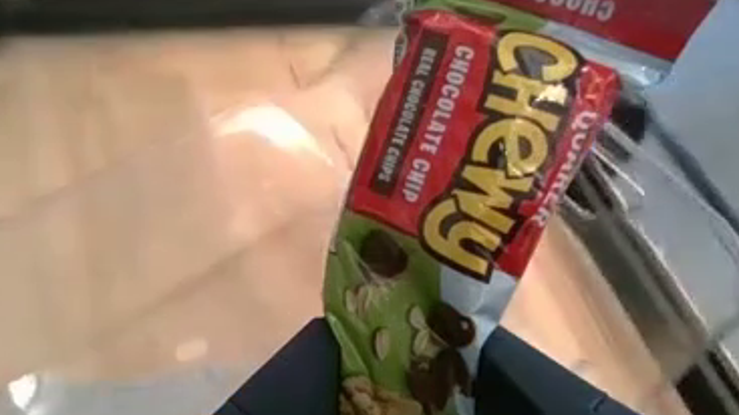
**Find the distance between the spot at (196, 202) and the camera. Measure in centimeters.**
The z-distance from the camera to the spot at (196, 202) is 30.1 cm.

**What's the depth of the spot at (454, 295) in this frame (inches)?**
From the viewpoint of this photo, the spot at (454, 295) is 3.4 in away.

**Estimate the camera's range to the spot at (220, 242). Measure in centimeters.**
The z-distance from the camera to the spot at (220, 242) is 29.1 cm.

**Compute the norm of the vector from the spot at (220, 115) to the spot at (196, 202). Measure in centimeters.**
The Euclidean distance from the spot at (220, 115) to the spot at (196, 202) measures 5.8 cm.

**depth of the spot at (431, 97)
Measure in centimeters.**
The depth of the spot at (431, 97) is 8.6 cm.

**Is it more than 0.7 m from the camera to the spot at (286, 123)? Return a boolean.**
false

